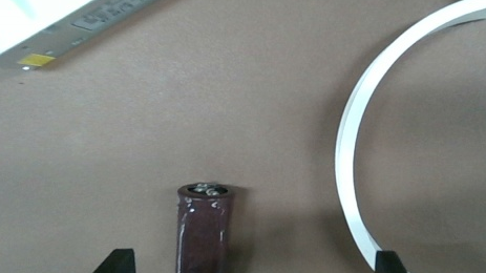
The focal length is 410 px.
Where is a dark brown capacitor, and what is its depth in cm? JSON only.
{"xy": [206, 203], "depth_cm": 20.1}
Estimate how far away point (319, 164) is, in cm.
22.2
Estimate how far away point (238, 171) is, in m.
0.23
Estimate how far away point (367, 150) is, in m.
0.22
